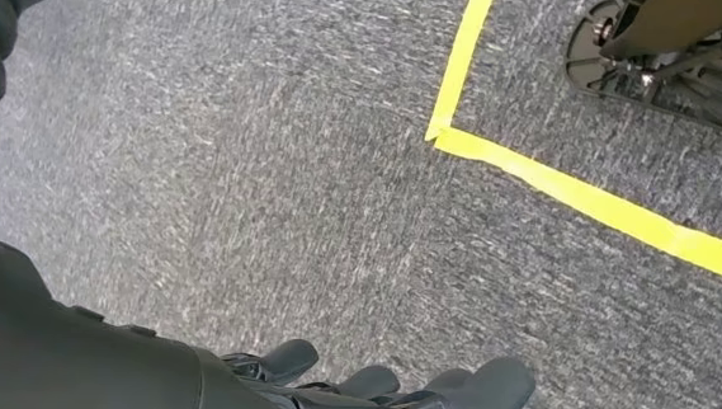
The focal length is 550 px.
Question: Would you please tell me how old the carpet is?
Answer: Sorry, I can't tell from a photo.

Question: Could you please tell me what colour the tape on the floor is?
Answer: The tape on the floor is yellow.

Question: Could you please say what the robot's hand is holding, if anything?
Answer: It isn't holding anything.

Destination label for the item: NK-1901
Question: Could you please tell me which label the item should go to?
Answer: NK-1901

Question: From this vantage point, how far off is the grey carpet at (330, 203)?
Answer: 59.4 cm.

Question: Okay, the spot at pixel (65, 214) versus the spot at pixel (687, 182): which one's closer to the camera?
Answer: The spot at pixel (687, 182).

